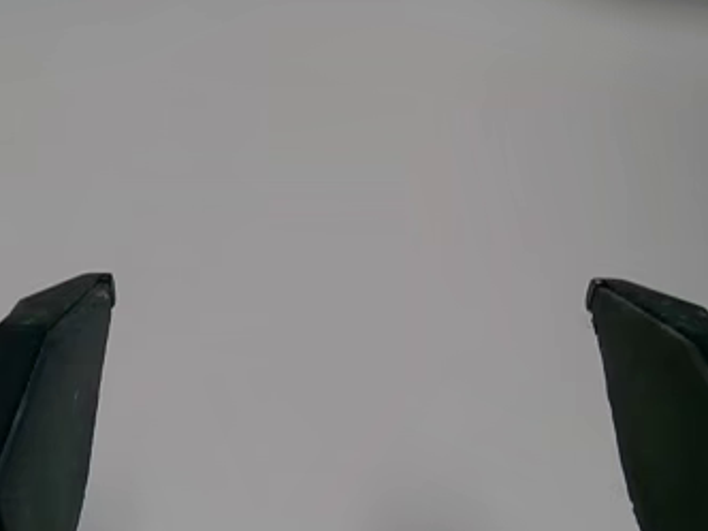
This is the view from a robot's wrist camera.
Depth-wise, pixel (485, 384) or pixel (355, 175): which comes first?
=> Pixel (485, 384).
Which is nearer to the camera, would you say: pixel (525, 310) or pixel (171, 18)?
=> Pixel (525, 310).
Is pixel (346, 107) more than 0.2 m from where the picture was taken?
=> Yep.
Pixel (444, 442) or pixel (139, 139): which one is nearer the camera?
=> Pixel (444, 442).
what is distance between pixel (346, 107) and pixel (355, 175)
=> 0.044 m.
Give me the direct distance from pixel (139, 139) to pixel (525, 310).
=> 0.159 m.
